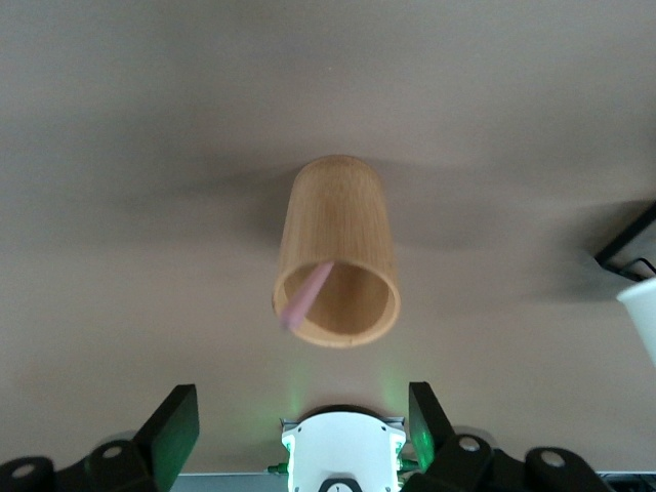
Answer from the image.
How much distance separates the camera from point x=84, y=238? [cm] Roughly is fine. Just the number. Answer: 38
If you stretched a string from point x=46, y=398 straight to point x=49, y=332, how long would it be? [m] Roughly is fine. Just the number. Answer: 0.17
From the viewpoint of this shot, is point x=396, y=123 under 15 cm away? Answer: no
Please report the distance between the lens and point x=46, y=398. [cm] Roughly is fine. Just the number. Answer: 58
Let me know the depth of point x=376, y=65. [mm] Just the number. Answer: 275
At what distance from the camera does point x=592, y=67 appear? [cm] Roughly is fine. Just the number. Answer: 27
